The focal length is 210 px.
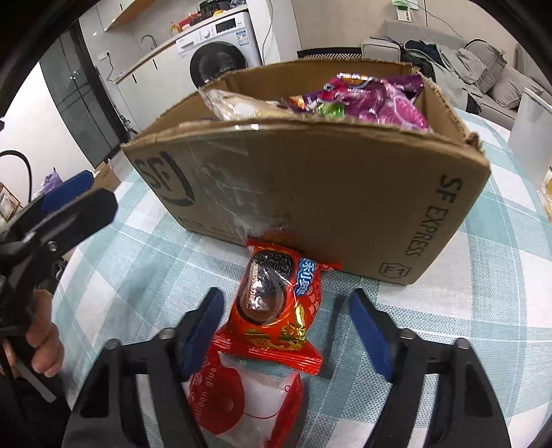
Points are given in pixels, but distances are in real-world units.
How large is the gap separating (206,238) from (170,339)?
0.139m

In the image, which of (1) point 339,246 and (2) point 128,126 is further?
(2) point 128,126

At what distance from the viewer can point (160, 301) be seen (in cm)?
17.0

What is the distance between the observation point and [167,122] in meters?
0.144

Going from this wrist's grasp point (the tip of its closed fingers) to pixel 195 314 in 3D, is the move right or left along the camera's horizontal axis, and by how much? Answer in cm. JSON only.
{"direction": "left", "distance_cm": 4.3}

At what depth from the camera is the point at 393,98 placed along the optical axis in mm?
88

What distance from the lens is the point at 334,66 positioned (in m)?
0.154

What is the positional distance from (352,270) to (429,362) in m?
0.086

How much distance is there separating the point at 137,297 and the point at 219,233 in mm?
117

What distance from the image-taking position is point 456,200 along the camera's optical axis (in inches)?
2.36

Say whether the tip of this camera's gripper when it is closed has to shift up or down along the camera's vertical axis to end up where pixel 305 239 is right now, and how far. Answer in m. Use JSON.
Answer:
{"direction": "up", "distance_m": 0.036}

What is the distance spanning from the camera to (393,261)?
4.39 inches

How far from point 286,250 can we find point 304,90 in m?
0.178

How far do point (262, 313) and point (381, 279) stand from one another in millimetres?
83

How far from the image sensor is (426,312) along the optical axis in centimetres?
12.0

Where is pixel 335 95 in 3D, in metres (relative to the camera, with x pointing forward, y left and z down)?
(0.110, -0.032, -0.091)

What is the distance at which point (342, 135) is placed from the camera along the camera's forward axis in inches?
2.41

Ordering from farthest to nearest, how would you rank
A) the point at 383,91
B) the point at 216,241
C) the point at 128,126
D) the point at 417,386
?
the point at 128,126, the point at 216,241, the point at 383,91, the point at 417,386

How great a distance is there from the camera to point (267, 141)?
2.93 inches

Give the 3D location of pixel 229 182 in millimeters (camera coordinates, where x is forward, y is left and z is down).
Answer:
(105, 30, -29)

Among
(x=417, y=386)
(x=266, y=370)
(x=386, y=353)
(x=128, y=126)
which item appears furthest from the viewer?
(x=128, y=126)

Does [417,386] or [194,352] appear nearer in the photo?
[417,386]

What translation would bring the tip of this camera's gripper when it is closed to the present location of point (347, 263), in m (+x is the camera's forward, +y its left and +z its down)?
(0.002, -0.038, -0.021)

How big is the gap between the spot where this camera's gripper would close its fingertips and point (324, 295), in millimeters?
30

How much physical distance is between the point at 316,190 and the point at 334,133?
0.096ft

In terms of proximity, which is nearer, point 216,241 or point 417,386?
point 417,386

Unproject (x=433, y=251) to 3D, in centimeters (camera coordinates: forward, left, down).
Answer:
(9.0, -7.7, 0.7)
